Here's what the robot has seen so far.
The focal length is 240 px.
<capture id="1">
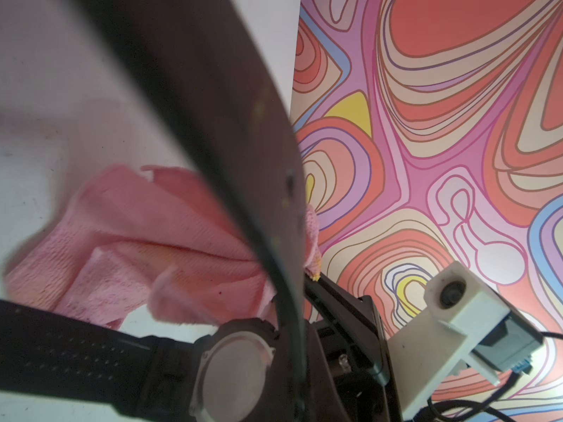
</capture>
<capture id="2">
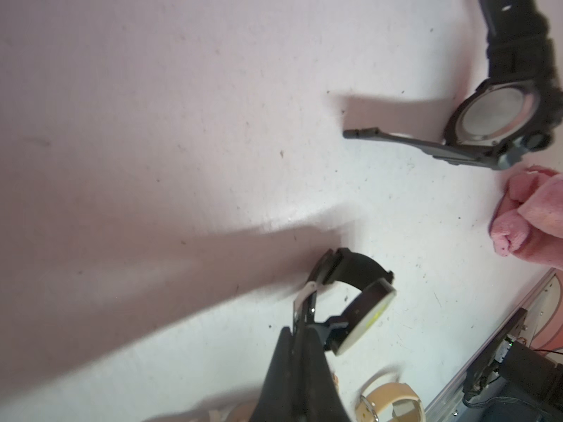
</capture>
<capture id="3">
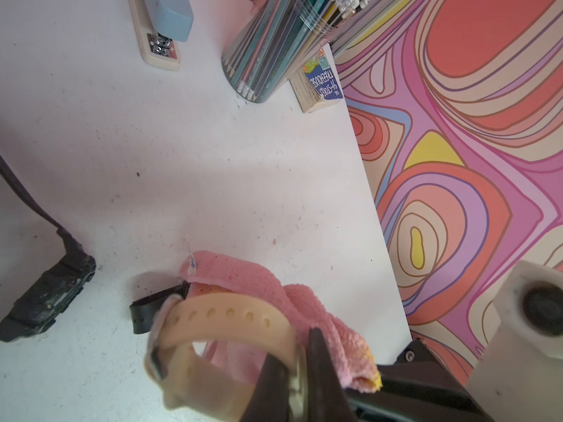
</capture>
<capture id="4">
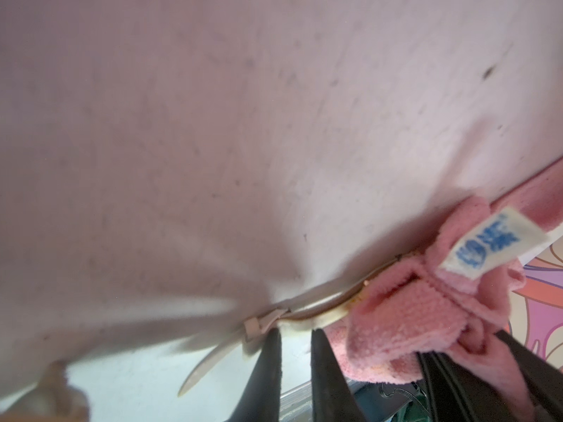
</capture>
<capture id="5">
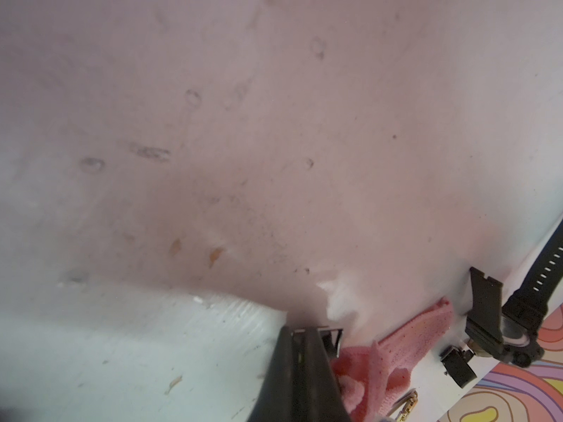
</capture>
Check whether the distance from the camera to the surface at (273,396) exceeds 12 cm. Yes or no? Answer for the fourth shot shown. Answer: No.
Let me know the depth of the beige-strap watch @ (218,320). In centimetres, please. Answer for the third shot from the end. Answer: 7.6 cm.
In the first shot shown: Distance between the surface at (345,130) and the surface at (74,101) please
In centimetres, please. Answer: 47.9 cm.
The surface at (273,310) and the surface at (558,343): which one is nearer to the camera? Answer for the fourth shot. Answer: The surface at (273,310).
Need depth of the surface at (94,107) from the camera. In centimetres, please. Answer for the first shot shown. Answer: 17.1 cm.
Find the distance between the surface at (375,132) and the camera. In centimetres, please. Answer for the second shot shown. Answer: 10.0 cm.
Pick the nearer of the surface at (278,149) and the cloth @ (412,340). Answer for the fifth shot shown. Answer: The surface at (278,149).
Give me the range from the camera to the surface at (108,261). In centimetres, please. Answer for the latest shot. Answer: 6.6 cm.
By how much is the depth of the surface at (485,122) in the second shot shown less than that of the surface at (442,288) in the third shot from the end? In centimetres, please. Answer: 38.5 cm.
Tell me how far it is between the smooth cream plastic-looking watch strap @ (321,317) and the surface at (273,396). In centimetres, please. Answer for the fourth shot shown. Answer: 4.6 cm.
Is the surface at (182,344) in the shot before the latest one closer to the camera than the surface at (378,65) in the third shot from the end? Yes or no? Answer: Yes.
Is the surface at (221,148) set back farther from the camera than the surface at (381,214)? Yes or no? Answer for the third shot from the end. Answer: No.
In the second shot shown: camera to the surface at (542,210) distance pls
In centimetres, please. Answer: 18.2 cm.
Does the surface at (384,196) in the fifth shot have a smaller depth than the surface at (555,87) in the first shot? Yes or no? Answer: Yes.
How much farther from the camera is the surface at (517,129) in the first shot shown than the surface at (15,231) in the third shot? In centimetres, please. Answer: 23.2 cm.
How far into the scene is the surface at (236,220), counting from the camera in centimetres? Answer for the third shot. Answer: 29.9 cm.
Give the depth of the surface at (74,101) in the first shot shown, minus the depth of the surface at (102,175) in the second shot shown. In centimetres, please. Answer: 8.8 cm.
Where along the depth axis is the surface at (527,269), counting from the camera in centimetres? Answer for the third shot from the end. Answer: 11.2 cm.
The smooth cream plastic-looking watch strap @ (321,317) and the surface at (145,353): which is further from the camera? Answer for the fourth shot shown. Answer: The smooth cream plastic-looking watch strap @ (321,317).
